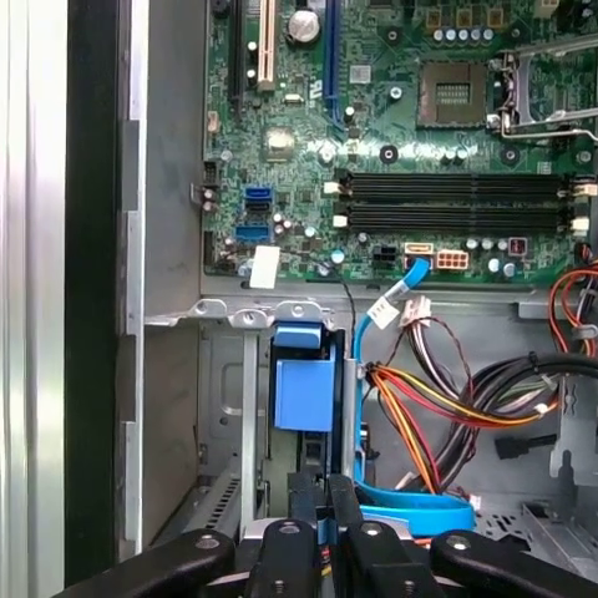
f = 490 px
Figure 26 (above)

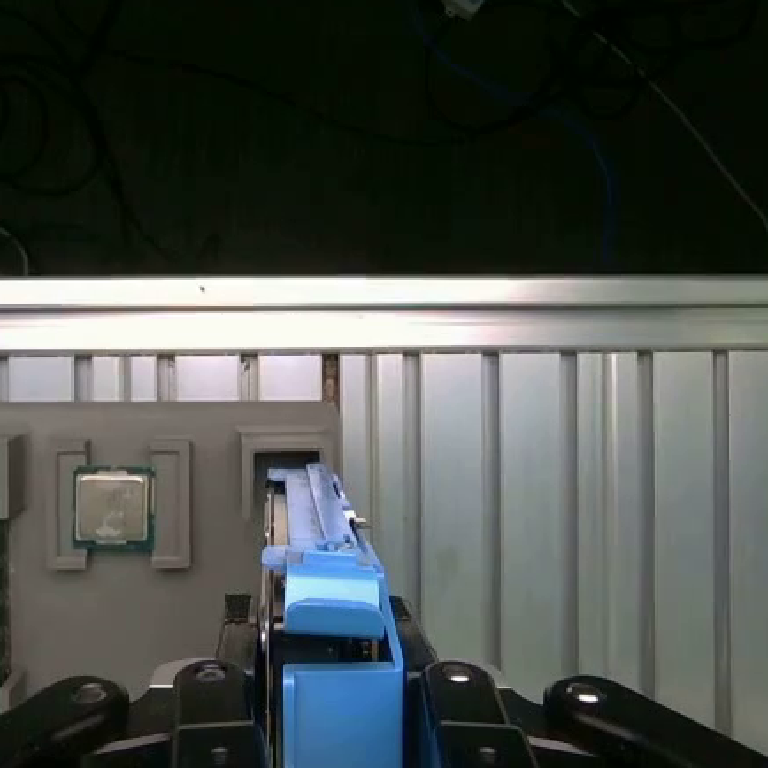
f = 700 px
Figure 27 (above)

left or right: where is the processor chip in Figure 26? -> right
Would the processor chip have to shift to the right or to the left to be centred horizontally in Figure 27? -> right
